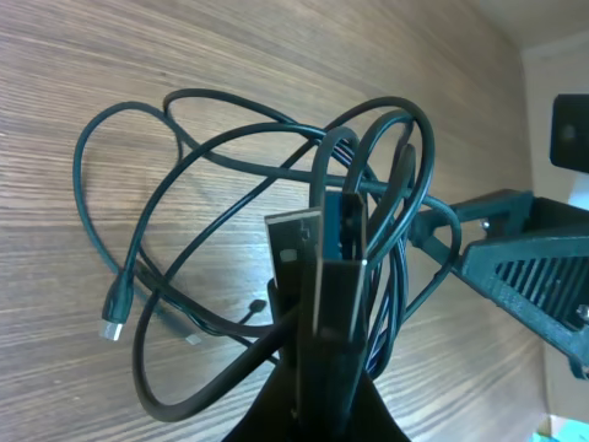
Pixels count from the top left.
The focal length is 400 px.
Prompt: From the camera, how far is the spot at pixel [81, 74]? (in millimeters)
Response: Approximately 256 mm.

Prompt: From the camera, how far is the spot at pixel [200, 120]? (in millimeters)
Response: Approximately 308 mm.

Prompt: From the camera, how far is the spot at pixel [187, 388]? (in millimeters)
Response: Approximately 285 mm.

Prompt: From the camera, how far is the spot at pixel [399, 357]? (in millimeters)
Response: Approximately 453 mm.

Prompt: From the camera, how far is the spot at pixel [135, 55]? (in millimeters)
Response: Approximately 278 mm.

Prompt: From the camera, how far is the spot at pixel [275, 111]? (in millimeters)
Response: Approximately 353 mm.

